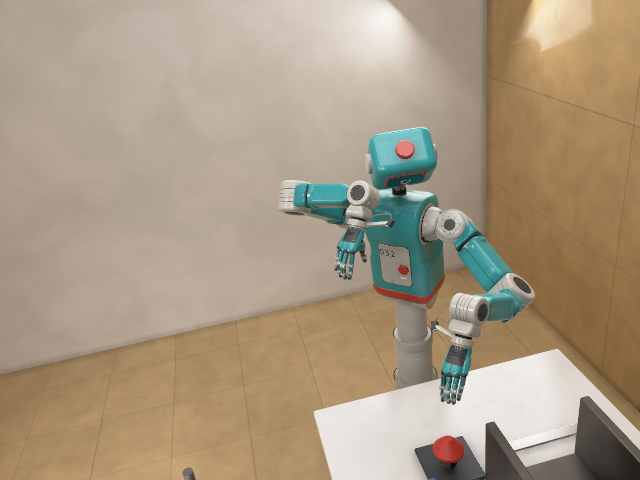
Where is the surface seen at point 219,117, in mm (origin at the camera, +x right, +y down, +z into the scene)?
(-519, -632, 2847)

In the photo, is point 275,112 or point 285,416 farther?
point 275,112

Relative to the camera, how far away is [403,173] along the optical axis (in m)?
1.283

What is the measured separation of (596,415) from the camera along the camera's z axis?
1.093 m

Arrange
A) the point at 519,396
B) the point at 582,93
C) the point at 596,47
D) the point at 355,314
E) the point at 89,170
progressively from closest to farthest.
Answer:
the point at 519,396 < the point at 596,47 < the point at 582,93 < the point at 89,170 < the point at 355,314

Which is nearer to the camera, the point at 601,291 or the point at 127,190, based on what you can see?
the point at 601,291

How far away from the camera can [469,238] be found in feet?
4.330

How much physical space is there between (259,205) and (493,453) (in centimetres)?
220.2

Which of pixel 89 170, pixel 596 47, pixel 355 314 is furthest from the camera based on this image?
pixel 355 314

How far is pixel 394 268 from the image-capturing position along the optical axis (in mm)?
1480

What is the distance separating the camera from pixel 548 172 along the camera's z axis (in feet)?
8.711

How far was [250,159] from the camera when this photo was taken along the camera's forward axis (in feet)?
9.762

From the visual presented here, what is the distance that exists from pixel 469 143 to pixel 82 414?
2.568 metres

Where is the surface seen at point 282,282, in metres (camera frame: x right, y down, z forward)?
(-0.227, 0.258, 3.342)

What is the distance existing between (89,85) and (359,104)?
1.360 metres

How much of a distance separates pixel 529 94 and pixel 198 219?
6.009 feet

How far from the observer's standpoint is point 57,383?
3067 mm

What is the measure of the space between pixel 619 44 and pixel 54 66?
2.414 meters

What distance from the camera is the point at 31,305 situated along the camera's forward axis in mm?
3070

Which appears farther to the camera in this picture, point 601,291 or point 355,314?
point 355,314

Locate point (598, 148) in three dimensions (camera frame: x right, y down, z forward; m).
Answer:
(1.141, -0.375, 2.259)

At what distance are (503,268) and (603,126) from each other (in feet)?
4.217

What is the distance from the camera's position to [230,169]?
297.6 cm
